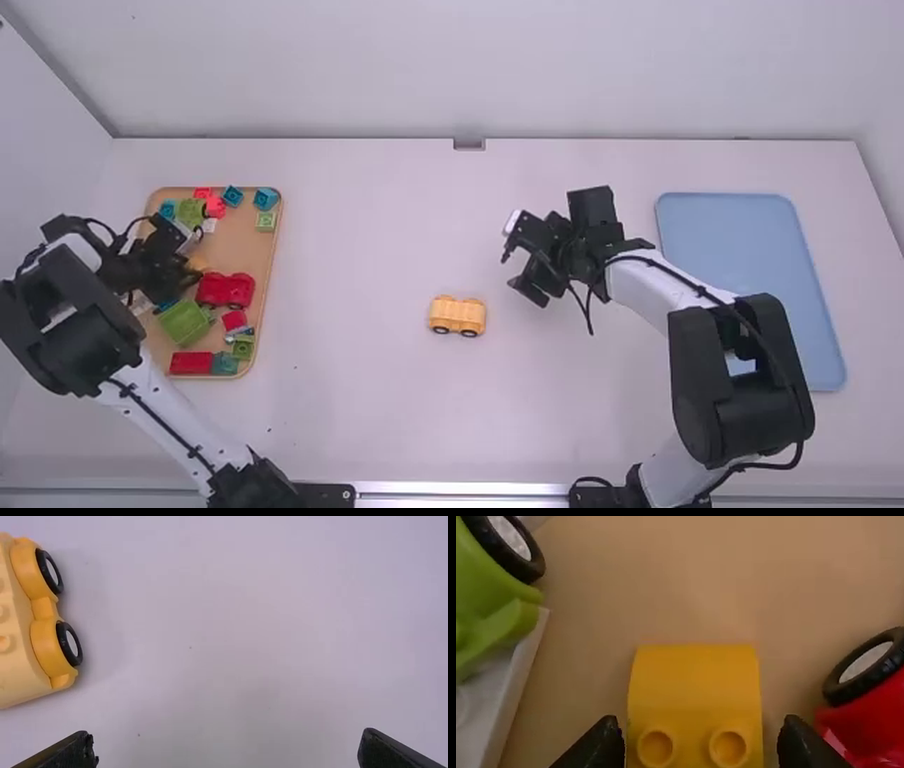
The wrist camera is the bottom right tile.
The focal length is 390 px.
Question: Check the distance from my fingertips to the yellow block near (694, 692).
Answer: 0.013 m

